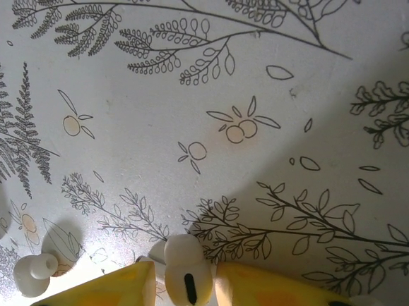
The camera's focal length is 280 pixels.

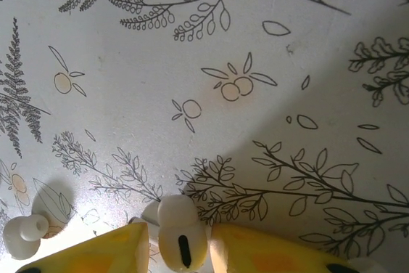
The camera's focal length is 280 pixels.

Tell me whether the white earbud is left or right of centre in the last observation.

left

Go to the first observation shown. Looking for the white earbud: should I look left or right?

left

